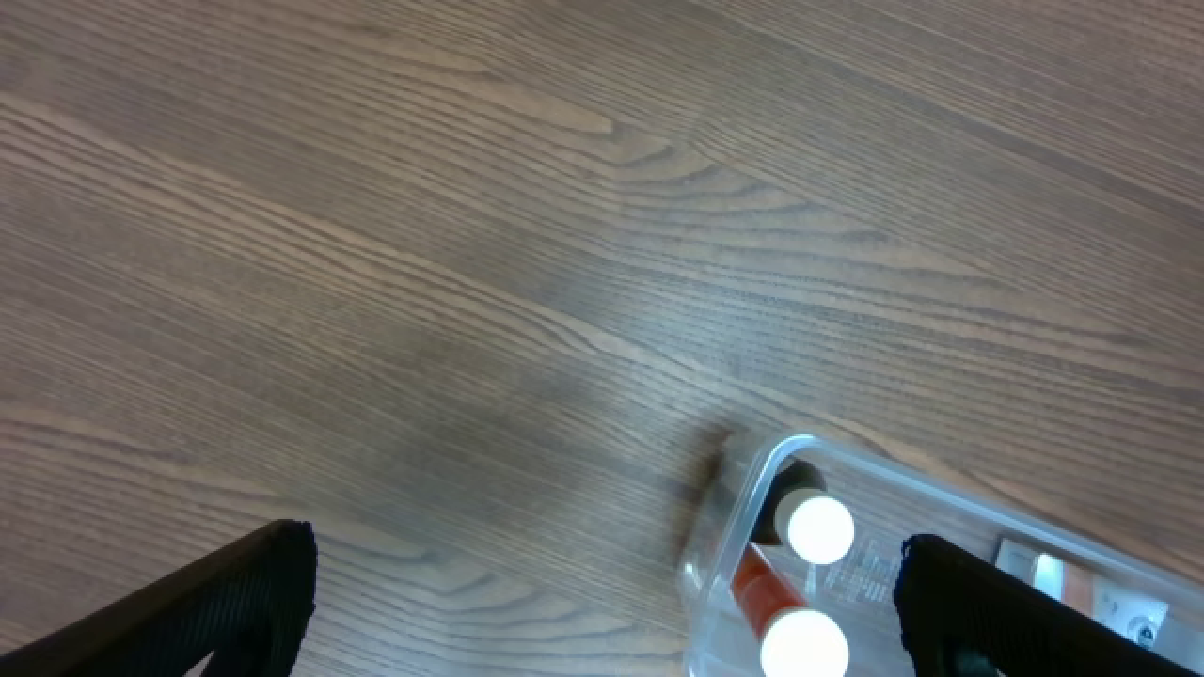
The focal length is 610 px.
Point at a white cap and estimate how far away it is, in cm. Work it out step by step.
Location: (804, 645)
Edge pixels: (762, 642), (845, 642)
Apparent size = 845 - 762 = 83 px
Real size: about 3.2 cm
Depth = focal length * real size / apparent size = 610 * 3.2 / 83 = 23.5 cm
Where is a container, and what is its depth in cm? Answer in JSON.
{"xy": [900, 504], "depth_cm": 38.3}
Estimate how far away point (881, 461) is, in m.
0.382
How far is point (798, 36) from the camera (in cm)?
38.4
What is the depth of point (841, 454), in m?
0.374
